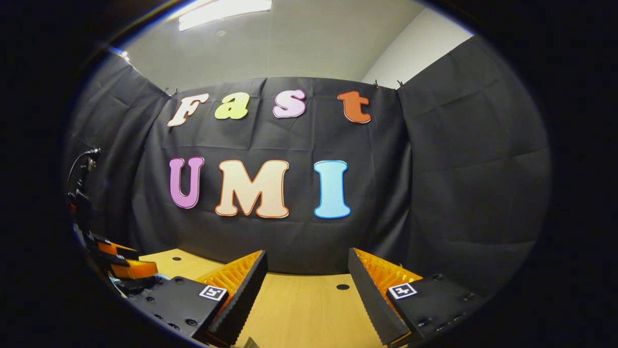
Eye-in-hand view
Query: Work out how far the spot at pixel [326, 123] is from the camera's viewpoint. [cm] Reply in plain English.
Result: From where the picture was taken, the spot at pixel [326, 123] is about 86.3 cm away.
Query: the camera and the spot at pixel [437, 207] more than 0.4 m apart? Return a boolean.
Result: true
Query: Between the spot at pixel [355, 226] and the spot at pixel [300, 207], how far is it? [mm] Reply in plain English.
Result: From the spot at pixel [300, 207] to the spot at pixel [355, 226] it is 288 mm.
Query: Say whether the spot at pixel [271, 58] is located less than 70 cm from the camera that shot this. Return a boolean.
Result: false
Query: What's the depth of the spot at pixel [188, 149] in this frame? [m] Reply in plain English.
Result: In this image, the depth of the spot at pixel [188, 149] is roughly 0.756 m.
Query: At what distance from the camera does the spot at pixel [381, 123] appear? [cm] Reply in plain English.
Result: From the lens, the spot at pixel [381, 123] is about 88.8 cm away.
